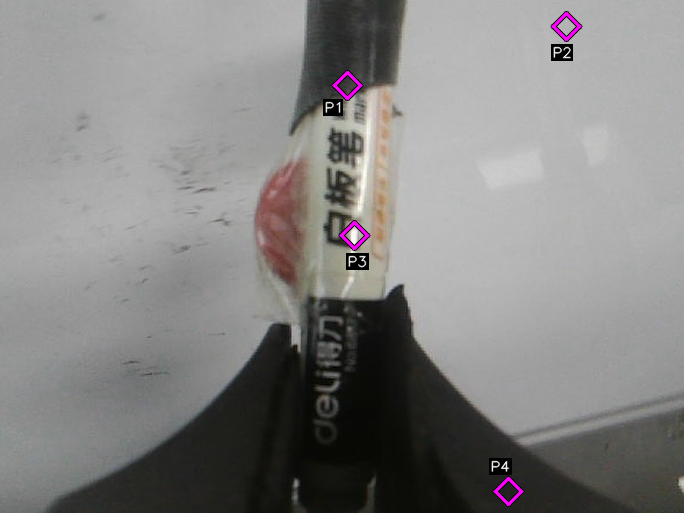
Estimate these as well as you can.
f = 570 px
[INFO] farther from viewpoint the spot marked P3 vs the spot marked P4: the spot marked P3
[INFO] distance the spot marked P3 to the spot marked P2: 15.5 centimeters
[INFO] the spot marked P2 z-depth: 20.9 centimeters
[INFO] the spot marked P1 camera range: 10.2 centimeters
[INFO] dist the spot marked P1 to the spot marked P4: 7.0 centimeters
